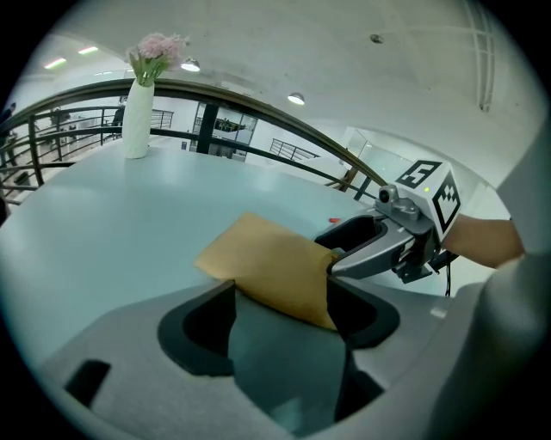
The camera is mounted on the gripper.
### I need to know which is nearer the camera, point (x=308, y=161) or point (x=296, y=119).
Point (x=296, y=119)

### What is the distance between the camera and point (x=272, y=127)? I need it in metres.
Approximately 5.75m

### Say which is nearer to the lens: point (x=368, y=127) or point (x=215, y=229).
Point (x=215, y=229)

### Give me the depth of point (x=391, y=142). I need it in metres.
Approximately 3.13m

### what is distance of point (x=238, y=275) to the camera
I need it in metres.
Approximately 0.10m

